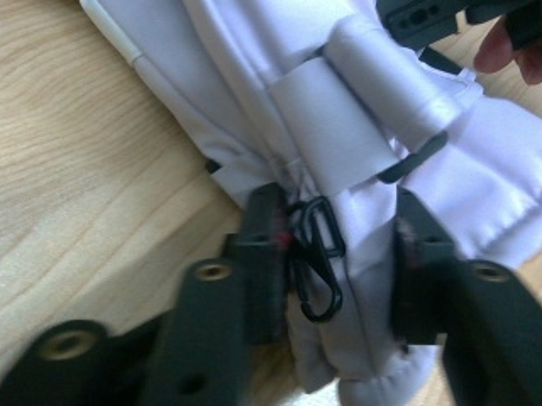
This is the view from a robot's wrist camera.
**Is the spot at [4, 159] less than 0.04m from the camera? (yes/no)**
no

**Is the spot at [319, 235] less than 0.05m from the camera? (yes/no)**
no

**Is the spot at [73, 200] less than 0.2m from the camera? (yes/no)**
yes

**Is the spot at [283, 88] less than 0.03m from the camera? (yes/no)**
no

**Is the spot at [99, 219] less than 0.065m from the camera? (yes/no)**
no

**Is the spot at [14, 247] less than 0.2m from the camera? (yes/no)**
yes

